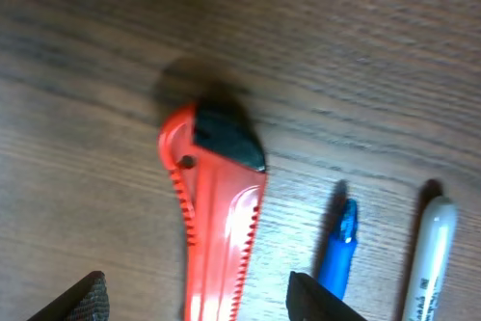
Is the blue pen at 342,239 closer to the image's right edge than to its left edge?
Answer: yes
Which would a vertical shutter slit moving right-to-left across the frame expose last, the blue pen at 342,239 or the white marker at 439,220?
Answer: the blue pen
